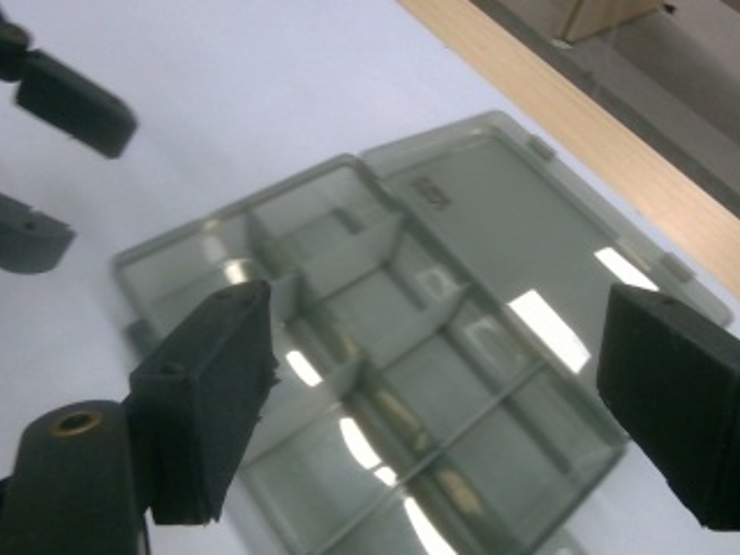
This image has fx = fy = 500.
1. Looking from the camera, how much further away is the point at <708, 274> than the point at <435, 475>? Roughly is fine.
10 cm
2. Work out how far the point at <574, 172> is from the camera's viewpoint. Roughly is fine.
34 cm
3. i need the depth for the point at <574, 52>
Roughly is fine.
169 cm
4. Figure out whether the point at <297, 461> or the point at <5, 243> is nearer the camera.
the point at <5, 243>
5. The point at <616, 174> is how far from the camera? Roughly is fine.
38 cm
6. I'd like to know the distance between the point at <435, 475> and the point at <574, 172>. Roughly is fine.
23 cm
